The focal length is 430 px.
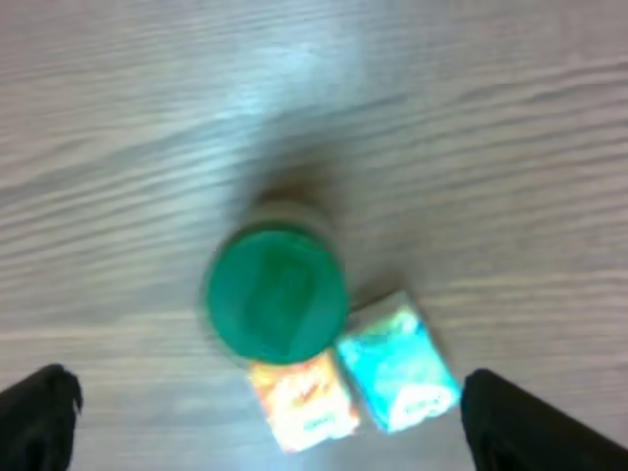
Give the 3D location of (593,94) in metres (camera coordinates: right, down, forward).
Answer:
(0.155, -0.078, 0.248)

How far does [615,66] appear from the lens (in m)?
0.244

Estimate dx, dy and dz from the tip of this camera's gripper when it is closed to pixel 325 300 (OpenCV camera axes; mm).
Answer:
(13, -7, 88)

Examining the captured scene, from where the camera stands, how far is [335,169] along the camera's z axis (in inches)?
9.92

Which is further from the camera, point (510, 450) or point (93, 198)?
point (93, 198)

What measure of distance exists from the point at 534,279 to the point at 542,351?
0.166 ft

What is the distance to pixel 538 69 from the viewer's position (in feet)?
0.798

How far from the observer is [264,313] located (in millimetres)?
183

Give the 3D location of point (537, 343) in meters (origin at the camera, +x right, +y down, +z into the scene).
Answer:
(0.143, 0.069, 0.284)

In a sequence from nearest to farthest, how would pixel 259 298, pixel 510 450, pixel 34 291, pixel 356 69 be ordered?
pixel 510 450, pixel 259 298, pixel 356 69, pixel 34 291

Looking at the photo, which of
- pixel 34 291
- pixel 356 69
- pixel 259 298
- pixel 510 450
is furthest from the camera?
pixel 34 291

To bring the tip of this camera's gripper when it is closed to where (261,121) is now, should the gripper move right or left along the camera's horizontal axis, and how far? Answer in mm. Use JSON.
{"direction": "left", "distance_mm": 23}

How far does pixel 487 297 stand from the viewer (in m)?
0.275

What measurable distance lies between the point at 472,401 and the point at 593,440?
0.091 ft

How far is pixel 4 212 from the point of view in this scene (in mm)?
250

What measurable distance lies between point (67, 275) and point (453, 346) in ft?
0.835

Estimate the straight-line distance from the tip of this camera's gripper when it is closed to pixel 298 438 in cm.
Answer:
19.1

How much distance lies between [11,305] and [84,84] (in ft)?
0.506

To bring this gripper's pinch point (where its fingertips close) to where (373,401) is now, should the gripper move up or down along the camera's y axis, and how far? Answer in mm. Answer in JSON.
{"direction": "down", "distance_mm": 65}

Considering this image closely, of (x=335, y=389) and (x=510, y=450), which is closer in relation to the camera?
(x=510, y=450)

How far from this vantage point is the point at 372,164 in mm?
252

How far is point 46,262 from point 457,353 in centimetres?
27.3

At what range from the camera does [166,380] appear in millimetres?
283

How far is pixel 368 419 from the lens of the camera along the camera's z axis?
0.295 meters

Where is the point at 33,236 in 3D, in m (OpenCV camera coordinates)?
(-0.179, 0.000, 0.255)

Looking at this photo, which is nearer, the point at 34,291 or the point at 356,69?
the point at 356,69

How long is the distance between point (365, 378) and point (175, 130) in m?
0.184
